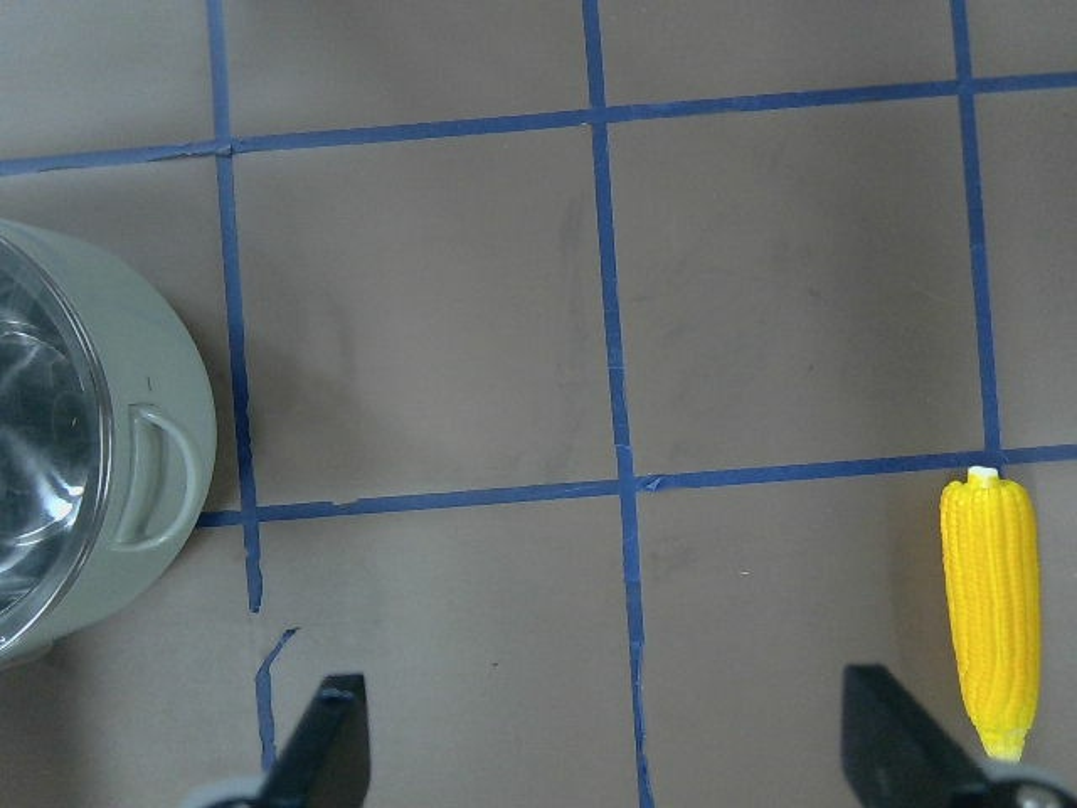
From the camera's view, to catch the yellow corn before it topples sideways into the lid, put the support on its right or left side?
left
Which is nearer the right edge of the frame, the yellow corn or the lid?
the yellow corn
